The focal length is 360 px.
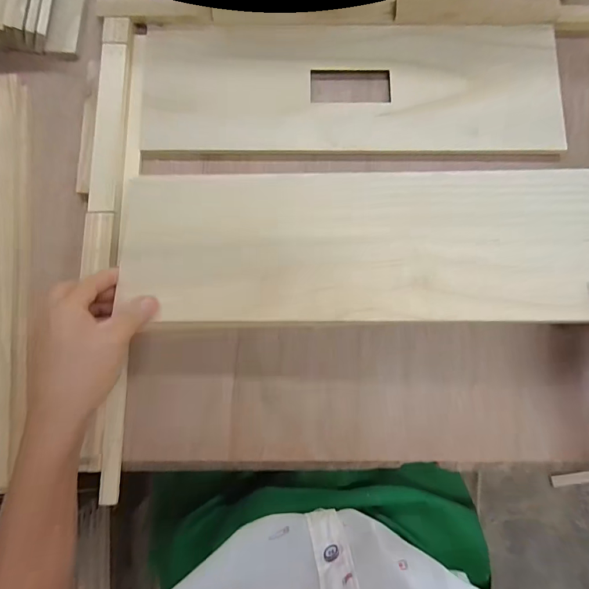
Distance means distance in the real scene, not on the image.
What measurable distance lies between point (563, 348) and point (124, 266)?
17.19 inches

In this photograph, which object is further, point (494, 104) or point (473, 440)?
point (494, 104)

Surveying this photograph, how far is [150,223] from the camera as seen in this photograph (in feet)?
1.163

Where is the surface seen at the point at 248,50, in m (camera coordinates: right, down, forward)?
(-0.050, -0.269, 0.400)

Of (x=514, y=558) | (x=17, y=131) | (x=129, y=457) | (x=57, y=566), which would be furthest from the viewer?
(x=514, y=558)

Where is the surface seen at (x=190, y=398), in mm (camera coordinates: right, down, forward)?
(-101, 101, 355)

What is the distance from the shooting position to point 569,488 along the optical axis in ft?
3.249

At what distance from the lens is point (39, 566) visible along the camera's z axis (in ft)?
0.765

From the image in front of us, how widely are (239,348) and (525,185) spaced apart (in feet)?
1.053

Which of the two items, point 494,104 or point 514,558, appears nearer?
point 494,104

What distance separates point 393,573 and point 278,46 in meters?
0.480

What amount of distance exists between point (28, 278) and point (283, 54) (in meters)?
0.358

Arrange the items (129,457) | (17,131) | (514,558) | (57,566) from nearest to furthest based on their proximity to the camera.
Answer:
(57,566) → (129,457) → (17,131) → (514,558)

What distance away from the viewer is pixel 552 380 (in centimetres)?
36.4

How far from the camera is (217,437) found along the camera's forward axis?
34.9 centimetres

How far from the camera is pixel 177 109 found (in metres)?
0.402

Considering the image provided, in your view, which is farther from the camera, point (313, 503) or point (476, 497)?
point (476, 497)

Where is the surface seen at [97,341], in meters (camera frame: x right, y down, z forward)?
(-0.149, 0.036, 0.276)

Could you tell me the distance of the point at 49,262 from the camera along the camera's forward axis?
379mm

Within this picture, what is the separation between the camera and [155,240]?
35.9cm

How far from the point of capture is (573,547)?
3.231ft

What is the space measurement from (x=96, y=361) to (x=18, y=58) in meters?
0.381

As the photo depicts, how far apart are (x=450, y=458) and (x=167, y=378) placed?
0.288 m
